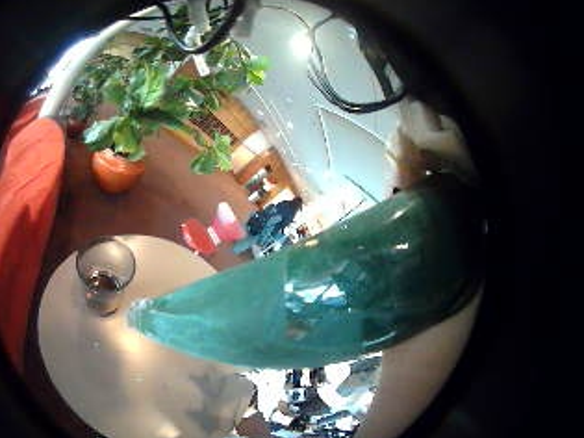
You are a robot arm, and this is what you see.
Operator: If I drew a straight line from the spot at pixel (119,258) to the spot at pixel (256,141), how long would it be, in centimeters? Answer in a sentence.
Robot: The direct distance between the spot at pixel (119,258) and the spot at pixel (256,141) works out to 703.8 cm.
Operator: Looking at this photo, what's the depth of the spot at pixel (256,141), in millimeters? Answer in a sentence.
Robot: From the viewpoint of this photo, the spot at pixel (256,141) is 6032 mm away.
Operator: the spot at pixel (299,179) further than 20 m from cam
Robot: No.
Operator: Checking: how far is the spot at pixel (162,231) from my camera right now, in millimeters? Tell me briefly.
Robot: The depth of the spot at pixel (162,231) is 1156 mm.
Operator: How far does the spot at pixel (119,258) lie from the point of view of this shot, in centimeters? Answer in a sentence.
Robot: The spot at pixel (119,258) has a depth from the camera of 12.5 cm.
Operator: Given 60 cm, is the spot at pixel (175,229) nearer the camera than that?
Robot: No.
